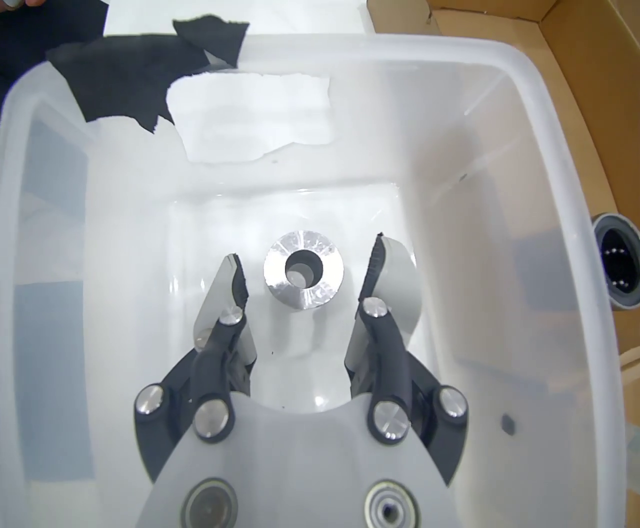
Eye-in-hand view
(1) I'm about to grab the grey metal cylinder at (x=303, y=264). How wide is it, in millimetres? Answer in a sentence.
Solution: The physical width of the grey metal cylinder at (x=303, y=264) comes out to 38 millimetres.
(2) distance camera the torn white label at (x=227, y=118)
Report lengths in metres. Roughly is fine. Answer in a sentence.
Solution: The torn white label at (x=227, y=118) sits 0.11 metres from the camera.
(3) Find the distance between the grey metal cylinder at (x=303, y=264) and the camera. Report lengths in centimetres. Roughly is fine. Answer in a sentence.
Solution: The z-distance from the camera to the grey metal cylinder at (x=303, y=264) is 12 centimetres.
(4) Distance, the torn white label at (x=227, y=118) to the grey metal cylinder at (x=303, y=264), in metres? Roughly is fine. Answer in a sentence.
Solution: The distance from the torn white label at (x=227, y=118) to the grey metal cylinder at (x=303, y=264) is 0.08 metres.
